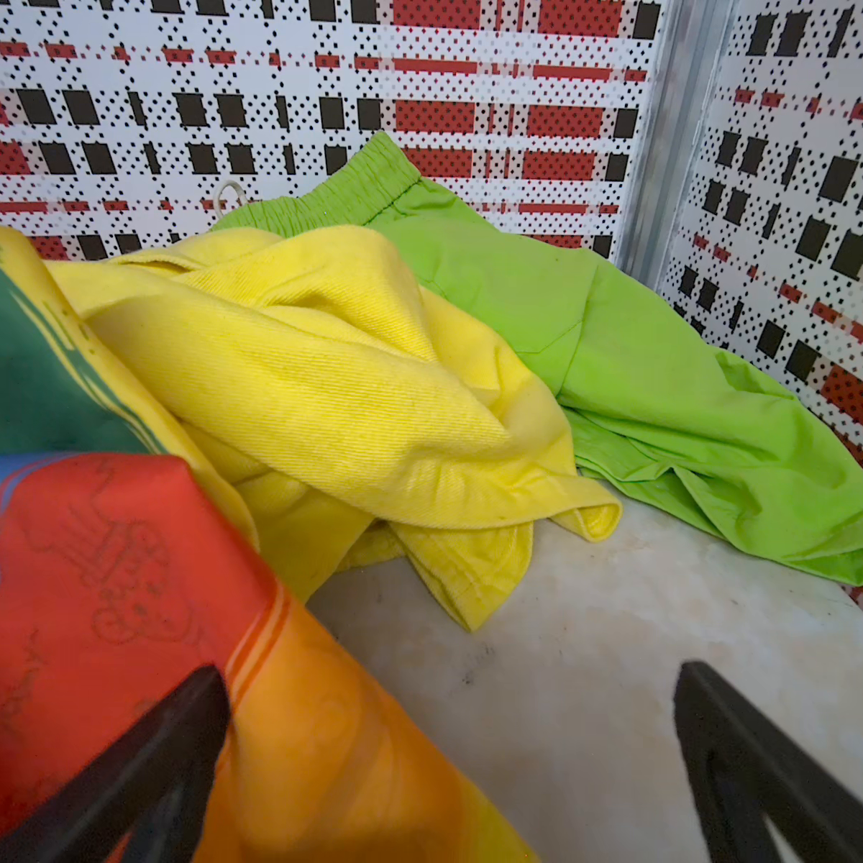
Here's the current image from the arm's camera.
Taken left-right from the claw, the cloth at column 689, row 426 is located 146 millimeters right.
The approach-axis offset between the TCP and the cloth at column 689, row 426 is 198 millimeters.
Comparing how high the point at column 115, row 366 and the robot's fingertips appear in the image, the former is higher.
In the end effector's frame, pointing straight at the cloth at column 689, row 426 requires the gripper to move down.
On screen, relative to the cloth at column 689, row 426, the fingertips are lower.
